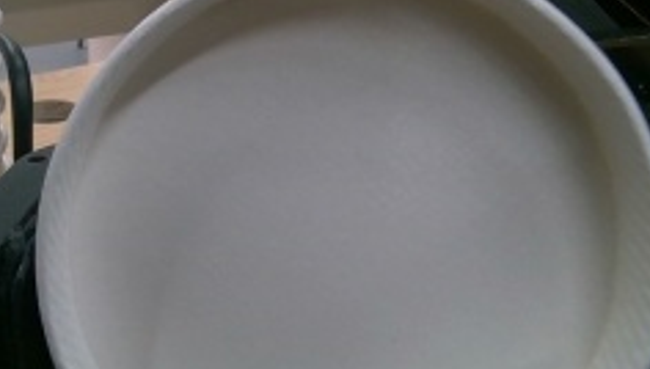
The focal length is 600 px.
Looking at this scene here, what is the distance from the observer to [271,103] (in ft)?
0.272

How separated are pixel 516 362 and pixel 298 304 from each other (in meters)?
0.030

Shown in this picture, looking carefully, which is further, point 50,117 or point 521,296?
point 50,117

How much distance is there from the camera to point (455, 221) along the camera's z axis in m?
0.086

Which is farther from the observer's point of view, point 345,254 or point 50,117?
point 50,117

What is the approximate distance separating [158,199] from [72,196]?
0.012 m

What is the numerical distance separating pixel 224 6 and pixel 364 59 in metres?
0.020

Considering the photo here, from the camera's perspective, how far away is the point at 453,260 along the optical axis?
0.284 feet

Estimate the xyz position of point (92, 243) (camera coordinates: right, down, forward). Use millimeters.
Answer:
(-33, 8, 80)

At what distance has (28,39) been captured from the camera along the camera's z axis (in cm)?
161.2

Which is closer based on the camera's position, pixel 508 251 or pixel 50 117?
pixel 508 251

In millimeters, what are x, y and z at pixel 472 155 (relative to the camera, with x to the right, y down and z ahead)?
(20, -4, 86)

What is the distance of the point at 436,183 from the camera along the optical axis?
0.086 m

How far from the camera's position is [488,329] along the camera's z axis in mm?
86

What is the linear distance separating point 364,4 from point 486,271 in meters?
0.040

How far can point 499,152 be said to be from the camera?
8.6 centimetres

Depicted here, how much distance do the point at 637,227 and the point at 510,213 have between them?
0.60 inches

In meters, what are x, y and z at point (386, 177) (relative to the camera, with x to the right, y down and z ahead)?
(0.008, -0.001, 0.085)

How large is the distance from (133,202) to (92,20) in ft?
6.132

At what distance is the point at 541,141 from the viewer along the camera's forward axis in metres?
0.086

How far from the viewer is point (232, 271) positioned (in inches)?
3.31
